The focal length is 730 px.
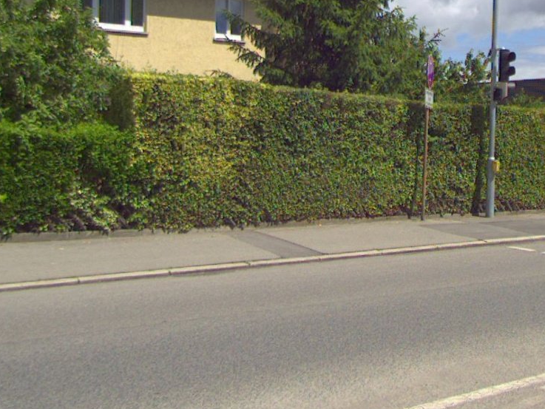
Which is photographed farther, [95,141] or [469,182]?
[469,182]

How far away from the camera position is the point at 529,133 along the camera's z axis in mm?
14499

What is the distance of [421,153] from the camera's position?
512 inches

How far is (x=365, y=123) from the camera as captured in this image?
12402 millimetres

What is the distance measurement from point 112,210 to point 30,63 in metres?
2.20

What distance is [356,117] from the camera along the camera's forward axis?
1229 centimetres

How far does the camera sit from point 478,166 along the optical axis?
549 inches

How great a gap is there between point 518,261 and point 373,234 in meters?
2.47

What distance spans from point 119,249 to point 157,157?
5.67 ft

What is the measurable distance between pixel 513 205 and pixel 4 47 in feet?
32.4

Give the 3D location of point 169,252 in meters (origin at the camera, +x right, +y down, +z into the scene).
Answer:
(-1.25, 0.56, 9.19)

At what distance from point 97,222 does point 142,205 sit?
2.15 ft

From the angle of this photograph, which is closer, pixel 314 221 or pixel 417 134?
pixel 314 221

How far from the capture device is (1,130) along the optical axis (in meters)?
9.55

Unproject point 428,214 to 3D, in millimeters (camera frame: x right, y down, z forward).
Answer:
(2816, 167, 12975)

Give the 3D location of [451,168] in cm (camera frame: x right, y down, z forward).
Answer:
(340, -63, 1356)

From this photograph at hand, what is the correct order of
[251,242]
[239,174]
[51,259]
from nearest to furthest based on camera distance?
[51,259] → [251,242] → [239,174]

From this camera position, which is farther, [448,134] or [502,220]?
[448,134]

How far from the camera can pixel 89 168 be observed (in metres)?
10.2

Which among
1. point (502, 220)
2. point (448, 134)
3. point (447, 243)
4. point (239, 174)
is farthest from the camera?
point (448, 134)

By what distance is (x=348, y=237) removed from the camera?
10408mm

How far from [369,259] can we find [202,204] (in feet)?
9.97

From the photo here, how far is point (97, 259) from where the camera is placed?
342 inches
